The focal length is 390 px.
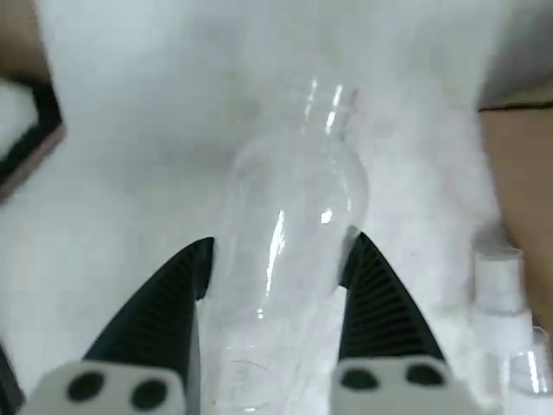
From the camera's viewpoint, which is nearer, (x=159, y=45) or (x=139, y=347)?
(x=139, y=347)

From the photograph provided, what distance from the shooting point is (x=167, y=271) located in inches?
4.42

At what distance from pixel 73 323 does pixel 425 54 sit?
182mm

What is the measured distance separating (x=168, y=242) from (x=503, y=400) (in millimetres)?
180

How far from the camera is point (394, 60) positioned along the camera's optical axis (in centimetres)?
15.5

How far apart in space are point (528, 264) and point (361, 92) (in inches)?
4.19

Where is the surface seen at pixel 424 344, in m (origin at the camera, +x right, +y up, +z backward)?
(0.031, -0.031, -0.087)

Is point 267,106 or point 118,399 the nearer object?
point 118,399

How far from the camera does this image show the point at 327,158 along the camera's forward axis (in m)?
0.156

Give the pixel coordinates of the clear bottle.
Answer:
(289,225)

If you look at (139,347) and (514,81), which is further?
(514,81)

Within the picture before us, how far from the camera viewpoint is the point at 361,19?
151mm

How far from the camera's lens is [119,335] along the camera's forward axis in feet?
0.287

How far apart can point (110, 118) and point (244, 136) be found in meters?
0.051

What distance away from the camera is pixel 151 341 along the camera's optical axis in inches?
3.42

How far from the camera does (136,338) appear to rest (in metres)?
0.088

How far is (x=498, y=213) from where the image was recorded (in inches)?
6.86

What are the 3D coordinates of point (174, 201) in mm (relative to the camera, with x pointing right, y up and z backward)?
(-44, 3, -157)
